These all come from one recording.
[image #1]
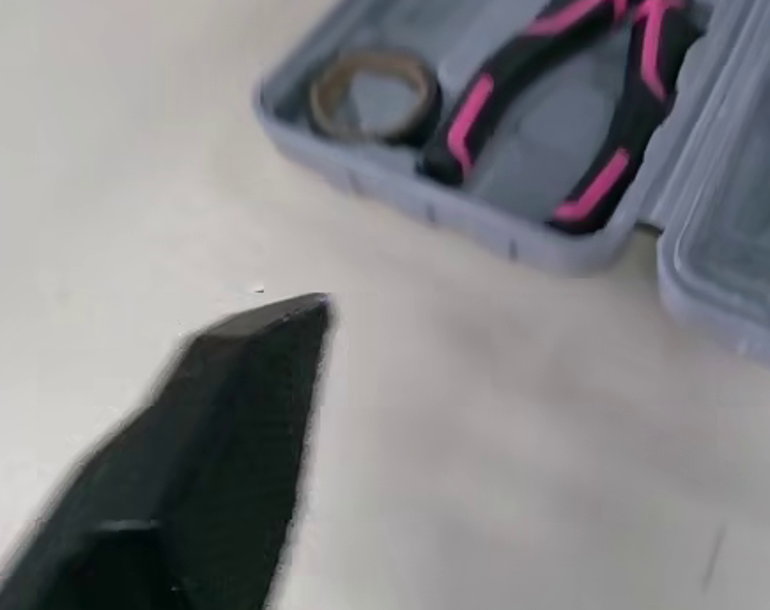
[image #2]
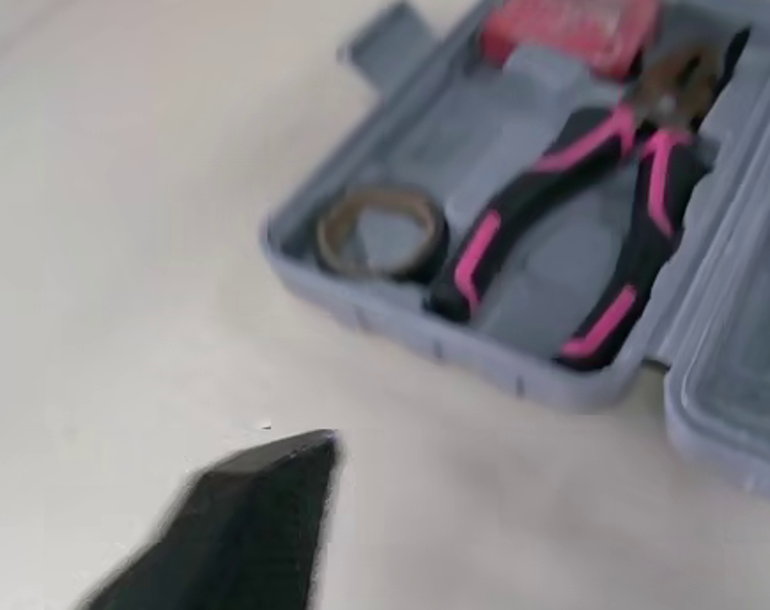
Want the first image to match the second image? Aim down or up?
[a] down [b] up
b
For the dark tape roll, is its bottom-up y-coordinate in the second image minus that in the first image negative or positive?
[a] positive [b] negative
b
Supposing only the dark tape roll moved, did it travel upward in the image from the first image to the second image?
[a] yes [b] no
b
